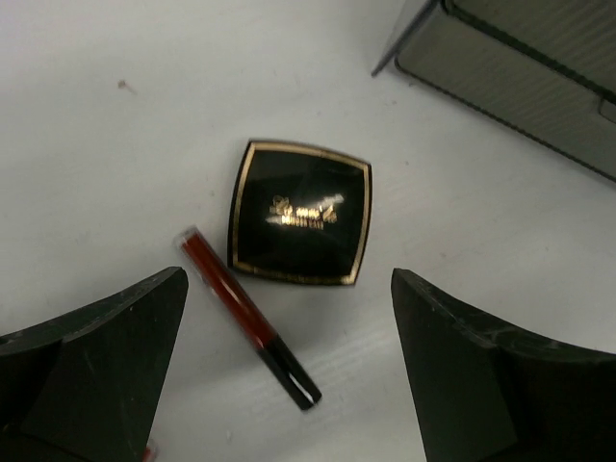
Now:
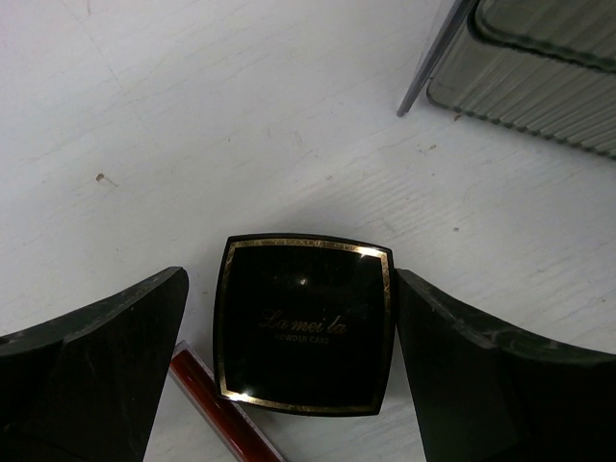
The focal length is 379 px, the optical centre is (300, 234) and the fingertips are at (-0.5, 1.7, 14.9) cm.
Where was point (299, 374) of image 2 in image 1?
[298, 251]
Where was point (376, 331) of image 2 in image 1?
[358, 223]
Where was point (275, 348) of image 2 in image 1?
[281, 229]
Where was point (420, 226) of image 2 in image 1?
[381, 157]
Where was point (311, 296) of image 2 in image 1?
[311, 191]
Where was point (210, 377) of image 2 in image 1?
[219, 257]
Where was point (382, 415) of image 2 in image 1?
[356, 287]
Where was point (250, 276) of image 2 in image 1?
[265, 172]
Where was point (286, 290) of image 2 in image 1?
[292, 184]
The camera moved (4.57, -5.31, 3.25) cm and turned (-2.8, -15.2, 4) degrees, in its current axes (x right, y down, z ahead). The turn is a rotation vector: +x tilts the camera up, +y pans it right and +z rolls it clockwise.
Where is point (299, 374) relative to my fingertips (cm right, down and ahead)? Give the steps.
Same point in image 1: (298, 251)
Lens distortion: small
Corrected for the turn = (298, 251) rotated by (2.8, 15.2, -4) degrees = (401, 229)
Disparity in y = 229 - 374 = -145 px
Pixels from centre = 229 - 234 = -5 px
Depth = (focal length × move down - pixels from centre × move ahead) / disparity = (379 × (-5.31) - (-5) × 3.25) / (-145) = (-2012.49 - (-16.25)) / (-145) = -1996.24 / (-145) = 13.8 cm
Right of the camera = (x - centre x) × depth / focal length = (299 - 300) × 13.8 / 379 = 0.0 cm
Down from the camera = (y - centre y) × depth / focal length = (374 - 234) × 13.8 / 379 = 5.1 cm
From the fingertips = (right, down, depth) - fingertips = (0.0, 5.1, 13.8) - (-0.5, 1.7, 14.9) = (0.5, 3.4, -1.1) cm
Between the fingers? maybe
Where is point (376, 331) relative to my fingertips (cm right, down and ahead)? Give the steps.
Same point in image 1: (358, 223)
Lens distortion: small
Corrected for the turn = (358, 223) rotated by (2.8, 15.2, -4) degrees = (467, 195)
Disparity in y = 195 - 331 = -136 px
Pixels from centre = 195 - 234 = -39 px
Depth = (focal length × move down - pixels from centre × move ahead) / disparity = (379 × (-5.31) - (-39) × 3.25) / (-136) = (-2012.49 - (-126.75)) / (-136) = -1885.74 / (-136) = 13.9 cm
Right of the camera = (x - centre x) × depth / focal length = (376 - 300) × 13.9 / 379 = 2.8 cm
Down from the camera = (y - centre y) × depth / focal length = (331 - 234) × 13.9 / 379 = 3.6 cm
From the fingertips = (right, down, depth) - fingertips = (2.8, 3.6, 13.9) - (-0.5, 1.7, 14.9) = (3.3, 1.9, -1.0) cm
Between the fingers? maybe
